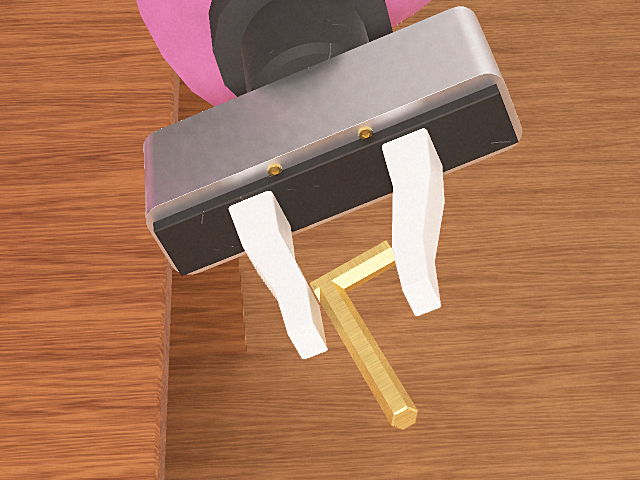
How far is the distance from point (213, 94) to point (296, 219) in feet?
0.480

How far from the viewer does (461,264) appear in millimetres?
1726

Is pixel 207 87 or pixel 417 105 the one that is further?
pixel 207 87

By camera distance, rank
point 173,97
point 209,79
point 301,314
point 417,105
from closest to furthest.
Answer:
point 301,314, point 417,105, point 209,79, point 173,97

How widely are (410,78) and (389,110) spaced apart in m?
0.017

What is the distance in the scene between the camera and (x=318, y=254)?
174.3 cm

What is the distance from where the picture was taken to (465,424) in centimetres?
155.0

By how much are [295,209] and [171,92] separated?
0.387 meters

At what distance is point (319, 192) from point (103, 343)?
0.863 feet

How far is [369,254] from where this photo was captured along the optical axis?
440mm

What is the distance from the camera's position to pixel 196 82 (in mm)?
621

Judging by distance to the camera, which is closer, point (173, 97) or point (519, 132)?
point (519, 132)

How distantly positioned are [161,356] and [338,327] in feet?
0.966

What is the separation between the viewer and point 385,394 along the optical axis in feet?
1.287

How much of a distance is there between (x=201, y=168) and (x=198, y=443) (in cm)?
108.3

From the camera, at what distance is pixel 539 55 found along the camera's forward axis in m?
2.023

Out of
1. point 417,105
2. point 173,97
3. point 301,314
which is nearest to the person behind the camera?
point 301,314

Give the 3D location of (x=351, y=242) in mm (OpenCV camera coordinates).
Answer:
(40, 3, 1757)

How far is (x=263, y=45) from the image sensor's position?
0.523 metres

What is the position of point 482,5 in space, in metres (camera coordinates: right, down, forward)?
(0.249, -0.359, 2.114)

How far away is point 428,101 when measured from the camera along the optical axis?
1.542 feet

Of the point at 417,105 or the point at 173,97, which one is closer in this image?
the point at 417,105

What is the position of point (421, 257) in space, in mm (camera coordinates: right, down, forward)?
(31, 5, 425)
